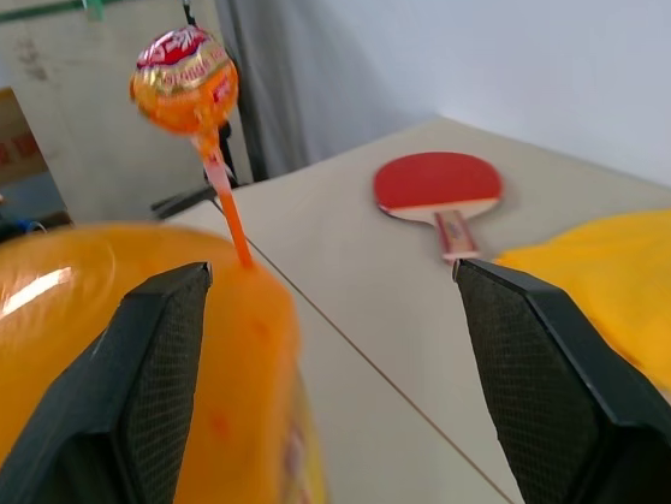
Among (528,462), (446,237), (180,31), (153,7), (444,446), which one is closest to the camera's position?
(528,462)

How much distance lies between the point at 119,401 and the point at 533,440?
5.9cm

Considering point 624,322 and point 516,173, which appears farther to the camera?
point 516,173

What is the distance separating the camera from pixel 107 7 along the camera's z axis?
0.848 meters

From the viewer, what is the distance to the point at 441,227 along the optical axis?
0.492 m

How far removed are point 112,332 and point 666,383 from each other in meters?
0.342

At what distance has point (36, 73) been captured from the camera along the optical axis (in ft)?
2.746

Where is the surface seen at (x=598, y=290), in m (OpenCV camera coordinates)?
(0.200, 0.029, 0.369)

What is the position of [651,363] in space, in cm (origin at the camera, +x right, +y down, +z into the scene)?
(20.1, 7.1, 31.1)

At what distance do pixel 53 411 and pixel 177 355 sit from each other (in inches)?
0.87

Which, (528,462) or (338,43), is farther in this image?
(338,43)

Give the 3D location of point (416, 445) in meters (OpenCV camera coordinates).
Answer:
(0.050, 0.121, 0.301)

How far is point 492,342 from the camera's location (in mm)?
88

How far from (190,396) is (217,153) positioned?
8.6 cm

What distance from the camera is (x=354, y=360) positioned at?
37.3cm

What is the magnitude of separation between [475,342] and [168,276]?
62mm

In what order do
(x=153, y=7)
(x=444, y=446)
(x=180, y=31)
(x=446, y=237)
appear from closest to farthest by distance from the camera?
(x=180, y=31), (x=444, y=446), (x=446, y=237), (x=153, y=7)

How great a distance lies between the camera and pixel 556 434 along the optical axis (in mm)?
67

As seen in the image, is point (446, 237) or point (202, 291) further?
point (446, 237)

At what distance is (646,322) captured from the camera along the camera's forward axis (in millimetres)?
333

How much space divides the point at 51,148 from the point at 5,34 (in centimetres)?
21.1

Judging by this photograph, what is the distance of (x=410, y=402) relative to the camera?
0.330m

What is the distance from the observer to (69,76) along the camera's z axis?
862 millimetres
